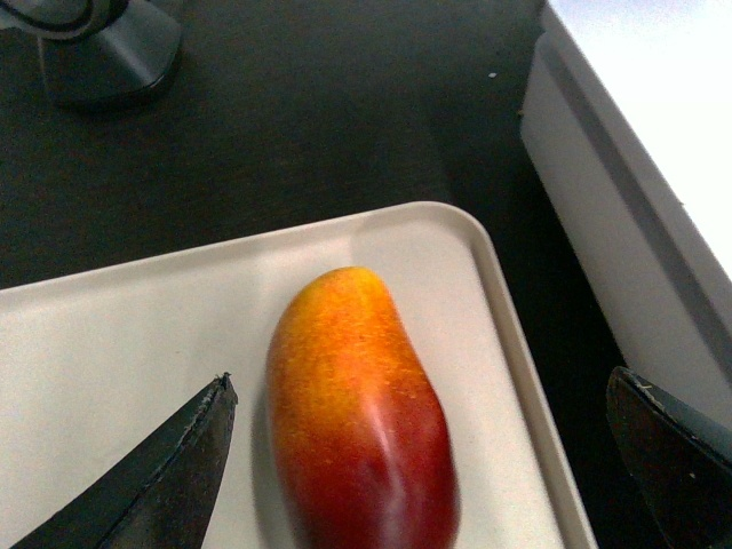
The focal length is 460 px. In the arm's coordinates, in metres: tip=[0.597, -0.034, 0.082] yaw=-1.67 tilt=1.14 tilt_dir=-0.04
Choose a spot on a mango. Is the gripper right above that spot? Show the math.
Mango: pixel (359, 437)
Going straight down, the gripper lands at: (431, 450)
Error right in the image ≈ -0.021 m
Error up in the image ≈ 0.002 m
Image right, in the arm's axes = (cos(yaw), sin(yaw)) = (cos(-1.67), sin(-1.67)) = (-0.099, -0.995)
Image up, in the arm's axes = (-sin(yaw), cos(yaw)) = (0.995, -0.099)
Move = error right * image right + error up * image up = -0.021 * (-0.099, -0.995) + 0.002 * (0.995, -0.099) = (0.004, 0.021) m
New position = tip + move = (0.597, -0.034) + (0.004, 0.021) = (0.601, -0.013) m
Length of the move = sqrt(0.004^2 + 0.021^2) = 0.021 m
Lined up (within 0.02 m)? 0.021 >= 0.02, so no
